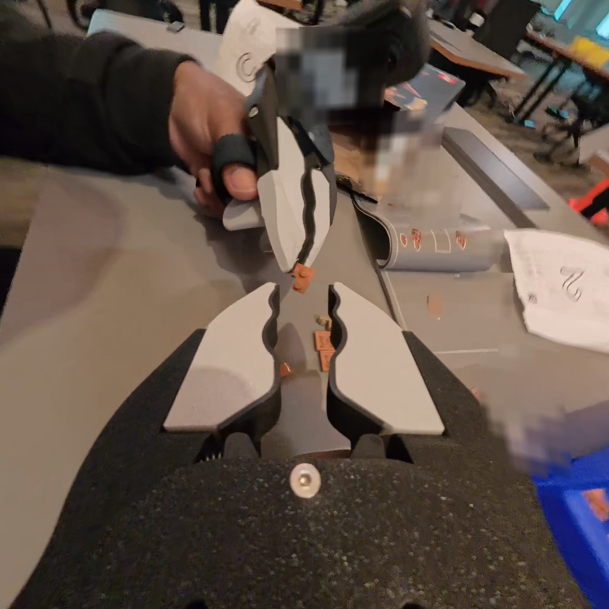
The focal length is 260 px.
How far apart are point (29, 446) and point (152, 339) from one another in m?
0.077

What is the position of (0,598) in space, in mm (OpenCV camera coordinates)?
(-129, 125, 108)

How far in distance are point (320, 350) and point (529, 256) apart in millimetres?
299

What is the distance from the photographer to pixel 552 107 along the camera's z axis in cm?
398.4

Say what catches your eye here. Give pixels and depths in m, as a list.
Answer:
- white paper sheet (566,286): 0.309 m

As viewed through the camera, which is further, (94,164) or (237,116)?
(94,164)

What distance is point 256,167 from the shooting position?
0.158 metres

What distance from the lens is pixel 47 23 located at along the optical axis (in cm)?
182.3

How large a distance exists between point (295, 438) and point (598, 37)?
758.2 centimetres

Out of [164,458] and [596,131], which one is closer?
[164,458]

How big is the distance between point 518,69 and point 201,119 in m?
2.923

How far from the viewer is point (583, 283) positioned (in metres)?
0.313

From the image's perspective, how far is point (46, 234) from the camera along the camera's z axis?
0.661 feet

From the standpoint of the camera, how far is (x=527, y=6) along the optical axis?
2.116 meters

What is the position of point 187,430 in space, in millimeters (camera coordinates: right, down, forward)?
(-28, 31, 62)

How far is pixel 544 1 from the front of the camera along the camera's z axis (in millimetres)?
4205

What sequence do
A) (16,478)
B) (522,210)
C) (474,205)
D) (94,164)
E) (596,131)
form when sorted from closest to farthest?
(16,478)
(94,164)
(474,205)
(522,210)
(596,131)

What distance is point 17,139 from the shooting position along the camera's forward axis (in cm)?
21.8
